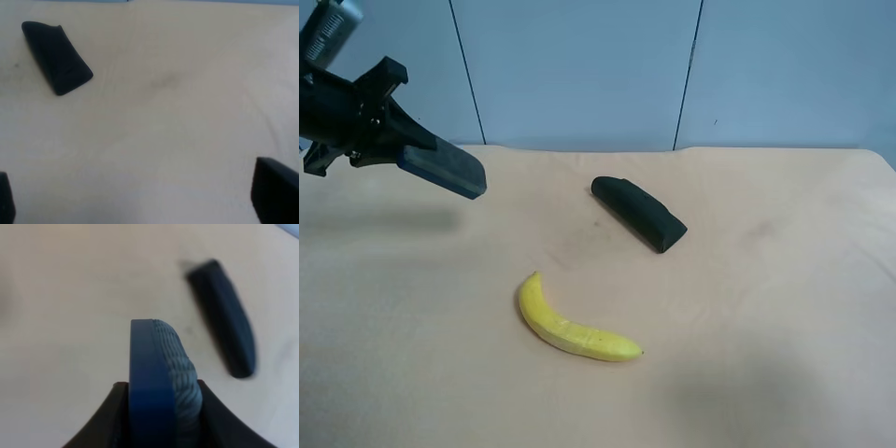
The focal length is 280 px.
How far off is point 156,275 from whoever took this picture? A rough figure will do.
Answer:
0.35 meters.
How far off is the black wedge-shaped case @ 226,333 from whoever took this picture? A rough figure will do.
Answer:
0.40 meters.
How far off is point 193,316 from whoever took this picture? A rough figure will do.
Answer:
0.39 meters.
How far off is point 157,436 from whoever took this picture? A rough figure will do.
Answer:
0.09 meters.
How far off is point 194,344 from whoever took this picture? A rough figure will do.
Answer:
0.39 meters.
How far off is point 271,406 from whoever took this picture? A rough figure will do.
Answer:
0.51 meters.
What is the distance between the camera and point 174,237? A rough figure will do.
Answer:
0.38 meters.
what depth is point 161,346 at
A rough figure will do.
Answer:
0.11 meters.
